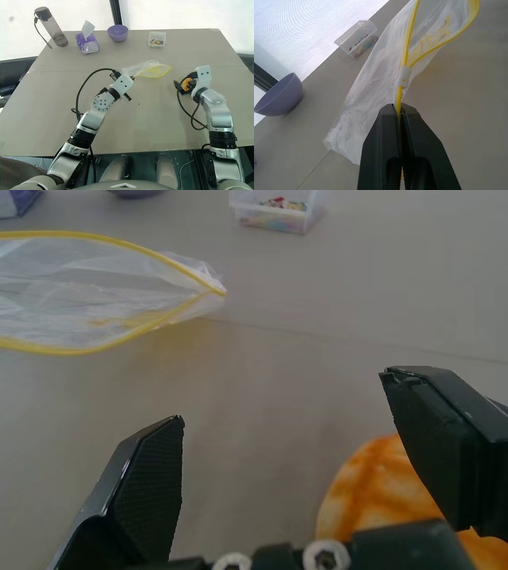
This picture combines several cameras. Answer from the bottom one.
So how far away from us is the point at column 27, row 204 in this picture? Answer in a sentence.
=> I'd say 38.0 cm.
Who is nearer to the camera, the point at column 134, row 539 or the point at column 160, row 433? Reply in plain English.
=> The point at column 134, row 539, by the look of it.
How far does the camera sit from the point at column 463, row 459? Answer in a sentence.
=> That's 6.1 cm.
What is the distance between the point at column 362, row 502 and the point at column 160, row 472, measured point to point? Tell me briefly.
=> Roughly 8.1 cm in a straight line.
delta depth the point at column 362, row 502 vs the point at column 497, row 527? Tell me briefly.
=> About 6.0 cm.
What distance separates the point at column 27, row 204 from the point at column 160, row 433? Answer in a sentence.
=> I get 44.4 cm.
Could you work out the distance between the point at column 497, row 527 and the point at column 463, row 459? Tell me briefly.
=> ~1.5 cm
What is the depth value of the point at column 160, row 472? Tell me briefly.
=> 8.4 cm.
